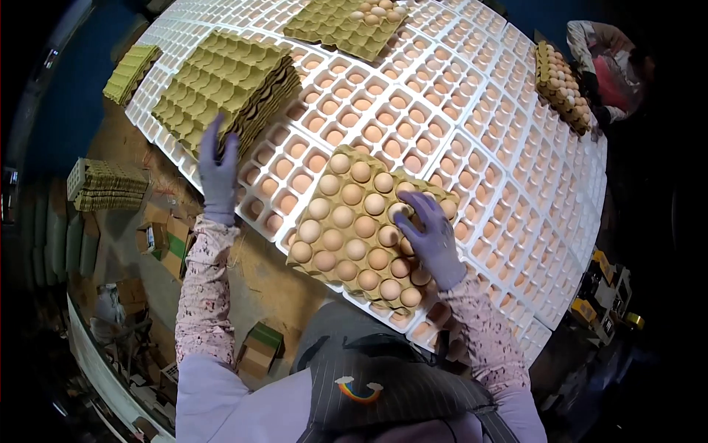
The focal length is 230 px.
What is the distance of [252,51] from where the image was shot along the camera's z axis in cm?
35.1

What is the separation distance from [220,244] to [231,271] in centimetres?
127.1

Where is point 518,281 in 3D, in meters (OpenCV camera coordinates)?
(0.480, 0.175, 0.470)

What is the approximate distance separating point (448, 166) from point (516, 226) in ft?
0.86

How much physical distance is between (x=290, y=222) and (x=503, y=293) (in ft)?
1.90

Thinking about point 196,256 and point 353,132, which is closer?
point 196,256

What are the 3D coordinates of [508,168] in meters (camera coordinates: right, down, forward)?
(0.437, -0.132, 0.476)

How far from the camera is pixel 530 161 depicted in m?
0.48

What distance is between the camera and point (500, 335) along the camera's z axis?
0.27 m

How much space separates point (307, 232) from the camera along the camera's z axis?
439mm

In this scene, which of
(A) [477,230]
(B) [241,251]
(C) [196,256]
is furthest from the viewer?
(B) [241,251]

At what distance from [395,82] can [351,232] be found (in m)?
0.39

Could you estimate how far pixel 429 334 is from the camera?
48.7cm

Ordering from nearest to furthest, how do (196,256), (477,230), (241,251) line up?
(196,256), (477,230), (241,251)

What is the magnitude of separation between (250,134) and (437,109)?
449 mm

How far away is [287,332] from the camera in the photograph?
1318 millimetres

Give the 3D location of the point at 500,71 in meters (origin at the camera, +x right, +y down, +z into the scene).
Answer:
(0.503, -0.471, 0.479)

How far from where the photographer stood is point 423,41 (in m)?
0.51

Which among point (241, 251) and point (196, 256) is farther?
point (241, 251)

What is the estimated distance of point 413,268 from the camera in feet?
1.45

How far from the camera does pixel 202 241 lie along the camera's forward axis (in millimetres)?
291

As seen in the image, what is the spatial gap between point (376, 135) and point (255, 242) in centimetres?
109.2

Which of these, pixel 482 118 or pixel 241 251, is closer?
pixel 482 118
